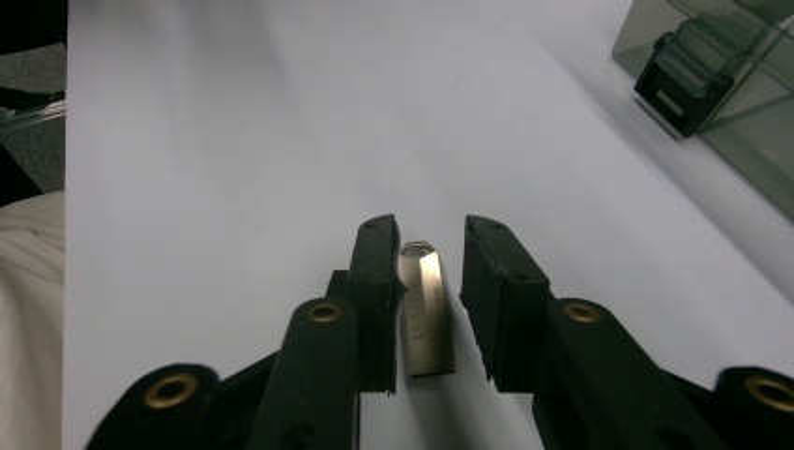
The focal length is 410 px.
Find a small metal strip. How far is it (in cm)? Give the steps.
Position in the image: (426, 306)
Edge pixels: (417, 243), (432, 374)
Size in pixels = √((432 - 417)² + (374 - 243)²) = 132 px
True size ≈ 3.8 cm
Depth = focal length · true size / size in pixels = 410 · 3.8 / 132 = 11.8 cm
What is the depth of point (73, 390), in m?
0.111
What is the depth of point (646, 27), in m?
0.145
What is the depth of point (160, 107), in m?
0.166
